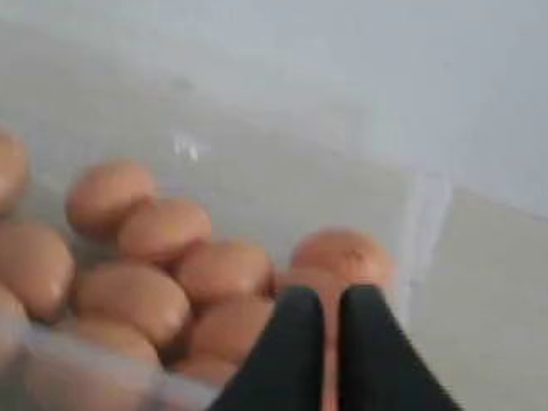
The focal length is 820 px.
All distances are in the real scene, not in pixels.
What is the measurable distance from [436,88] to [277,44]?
135 millimetres

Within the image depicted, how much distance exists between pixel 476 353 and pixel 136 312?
210mm

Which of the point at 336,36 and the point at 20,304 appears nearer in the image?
the point at 20,304

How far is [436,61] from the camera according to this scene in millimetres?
638

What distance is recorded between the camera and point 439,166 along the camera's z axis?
678mm

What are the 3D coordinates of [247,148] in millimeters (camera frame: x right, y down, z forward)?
(-21, -45, 657)

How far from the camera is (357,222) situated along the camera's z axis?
597 millimetres

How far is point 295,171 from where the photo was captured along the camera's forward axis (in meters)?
0.643

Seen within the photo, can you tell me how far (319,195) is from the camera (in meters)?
0.619

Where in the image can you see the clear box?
[394,195]

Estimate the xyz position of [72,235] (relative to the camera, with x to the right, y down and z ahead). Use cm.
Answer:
(-11.7, 1.7, 50.2)

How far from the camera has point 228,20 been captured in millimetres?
676

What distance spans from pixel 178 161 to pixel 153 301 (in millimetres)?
227

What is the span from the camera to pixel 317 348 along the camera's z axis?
0.101 meters

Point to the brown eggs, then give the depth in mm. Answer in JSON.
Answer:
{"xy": [161, 234], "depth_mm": 445}

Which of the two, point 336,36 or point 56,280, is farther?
point 336,36

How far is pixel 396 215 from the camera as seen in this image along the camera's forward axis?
2.031ft

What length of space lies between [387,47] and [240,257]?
0.915 feet

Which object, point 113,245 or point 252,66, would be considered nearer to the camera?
point 113,245
